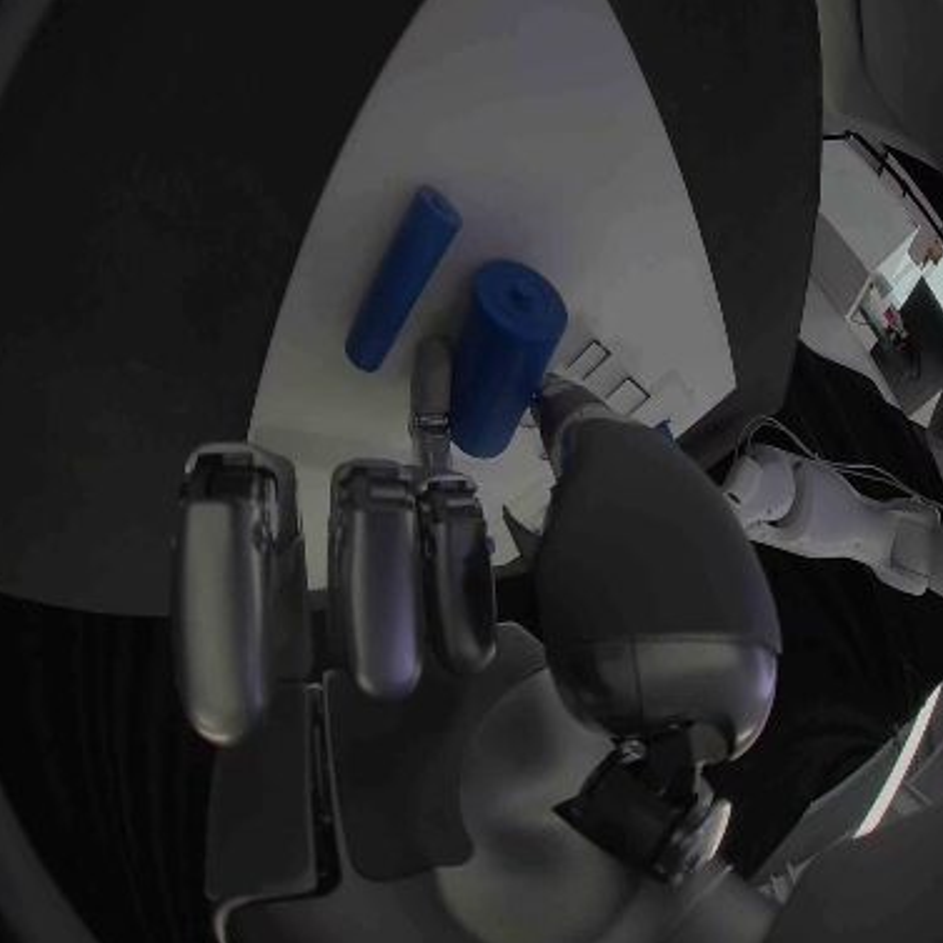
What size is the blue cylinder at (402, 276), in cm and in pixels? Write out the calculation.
Real span: about 5.0 cm
Edges: (355, 366), (444, 198)
Span in pixels = sqrt((444 - 355)^2 + (366 - 198)^2) = 190 px
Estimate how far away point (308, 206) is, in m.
0.077
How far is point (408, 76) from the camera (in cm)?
6.3
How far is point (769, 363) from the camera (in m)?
0.322
